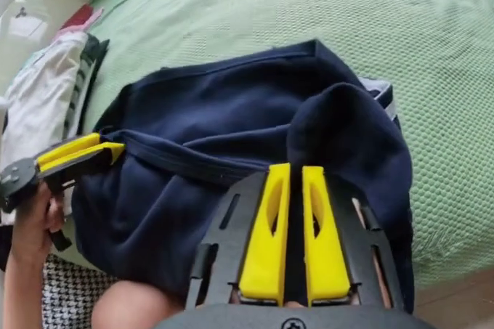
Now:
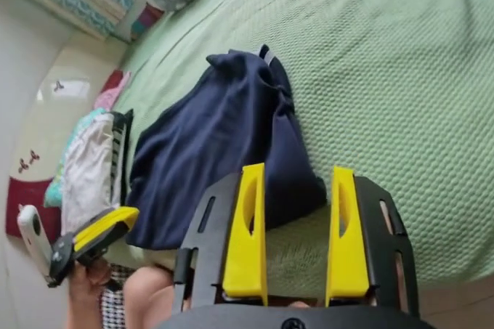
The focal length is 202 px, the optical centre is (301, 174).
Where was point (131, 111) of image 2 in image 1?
[106, 42]
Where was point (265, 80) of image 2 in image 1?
moved
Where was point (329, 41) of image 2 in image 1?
[441, 37]
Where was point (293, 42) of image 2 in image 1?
[406, 20]
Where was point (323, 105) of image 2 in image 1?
[451, 93]
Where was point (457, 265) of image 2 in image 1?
out of view
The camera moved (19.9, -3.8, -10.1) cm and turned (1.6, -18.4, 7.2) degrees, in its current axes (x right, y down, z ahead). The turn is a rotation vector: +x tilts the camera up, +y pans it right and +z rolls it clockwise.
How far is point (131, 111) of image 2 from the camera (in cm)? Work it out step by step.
In image 1: (106, 42)
Lens distortion: too large to triangulate
Depth by eye ~ 55.2 cm
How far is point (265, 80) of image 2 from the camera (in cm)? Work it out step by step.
In image 1: it moved, so can't triangulate
Depth by eye ~ 25.6 cm
